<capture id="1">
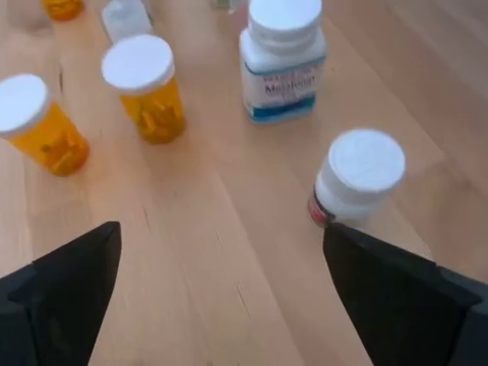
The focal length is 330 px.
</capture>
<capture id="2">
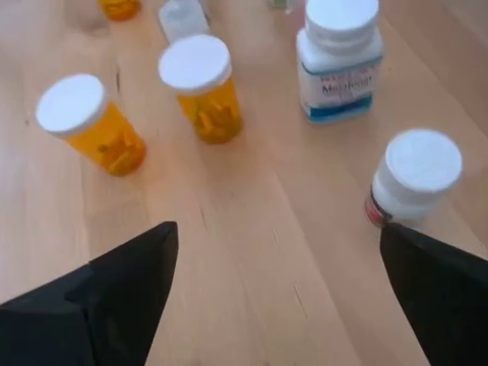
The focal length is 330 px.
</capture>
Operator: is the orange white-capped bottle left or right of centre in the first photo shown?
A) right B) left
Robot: B)
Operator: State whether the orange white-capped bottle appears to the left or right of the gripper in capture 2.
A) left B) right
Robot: A)
